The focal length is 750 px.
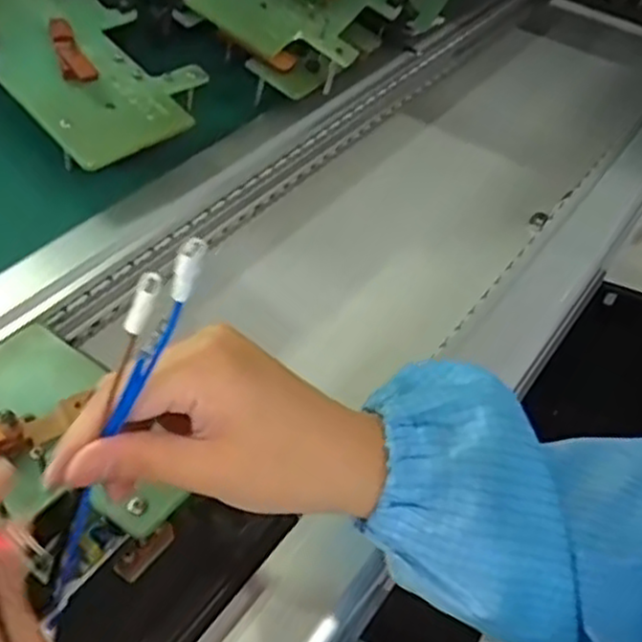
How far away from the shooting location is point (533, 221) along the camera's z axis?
74.7 centimetres

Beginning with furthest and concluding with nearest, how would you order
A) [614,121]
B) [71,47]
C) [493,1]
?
[614,121] → [493,1] → [71,47]

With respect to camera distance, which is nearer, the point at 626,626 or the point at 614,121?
the point at 626,626

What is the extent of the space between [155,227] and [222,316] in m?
0.171

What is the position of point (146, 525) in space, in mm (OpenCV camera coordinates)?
(-76, 90, 334)

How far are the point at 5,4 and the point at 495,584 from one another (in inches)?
20.88

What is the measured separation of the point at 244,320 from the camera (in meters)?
0.682

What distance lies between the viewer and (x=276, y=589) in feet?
1.164

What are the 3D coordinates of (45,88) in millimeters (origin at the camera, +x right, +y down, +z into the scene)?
(-193, -163, 524)

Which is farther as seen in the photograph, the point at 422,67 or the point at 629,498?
the point at 422,67

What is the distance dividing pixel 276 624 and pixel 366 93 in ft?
1.556

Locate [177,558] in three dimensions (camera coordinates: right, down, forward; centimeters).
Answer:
(-6.8, 11.3, 36.3)

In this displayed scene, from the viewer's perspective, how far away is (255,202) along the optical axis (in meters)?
0.595

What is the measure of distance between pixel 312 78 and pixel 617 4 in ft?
1.637

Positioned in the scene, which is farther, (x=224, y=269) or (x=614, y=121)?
(x=614, y=121)

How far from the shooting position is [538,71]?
1.068 meters

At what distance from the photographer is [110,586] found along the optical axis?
0.357 m

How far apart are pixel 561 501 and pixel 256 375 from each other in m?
0.141

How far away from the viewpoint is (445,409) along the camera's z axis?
0.318 metres

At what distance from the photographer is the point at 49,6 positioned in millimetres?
569

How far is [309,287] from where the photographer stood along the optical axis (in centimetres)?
74.5

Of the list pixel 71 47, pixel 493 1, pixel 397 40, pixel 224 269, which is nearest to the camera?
pixel 71 47

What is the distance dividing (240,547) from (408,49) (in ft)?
1.805
